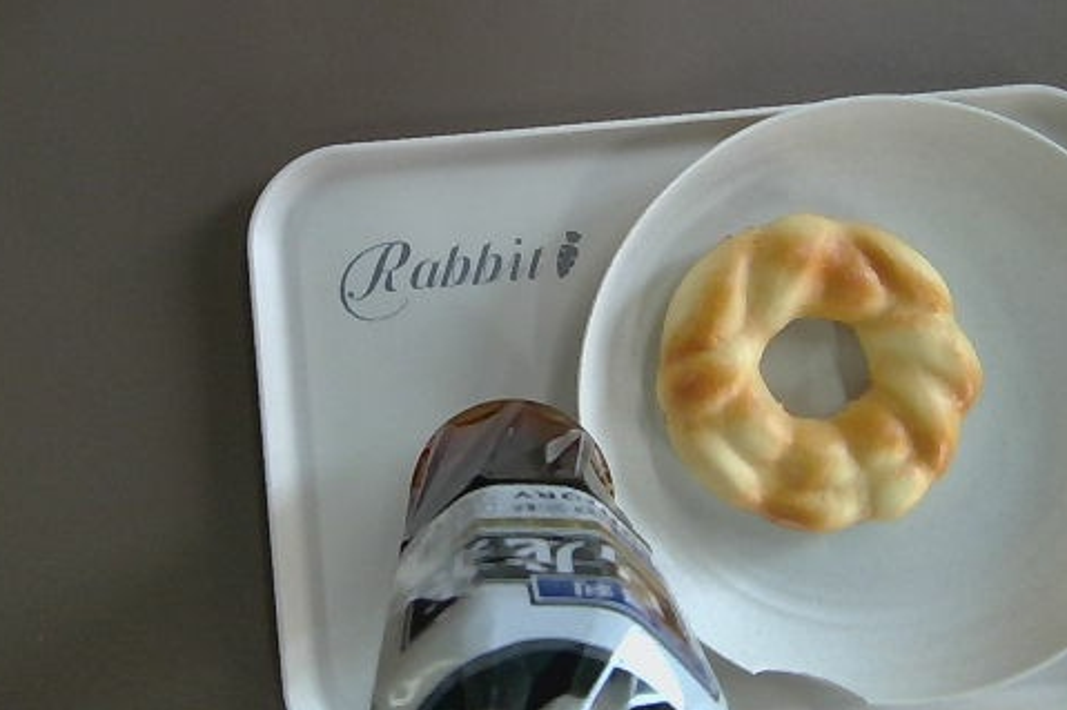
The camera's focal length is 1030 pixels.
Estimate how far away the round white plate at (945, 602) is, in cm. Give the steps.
True size ≈ 20.0 cm
Opposite edges: (745, 132), (1054, 656)
Size in the image = √((1054 − 745)² + (656 − 132)²) = 608 px
Depth = focal length × true size ÷ size in the image = 1030 × 20.0 ÷ 608 = 33.9 cm
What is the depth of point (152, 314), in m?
0.37
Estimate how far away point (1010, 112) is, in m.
0.36
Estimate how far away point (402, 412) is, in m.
0.37
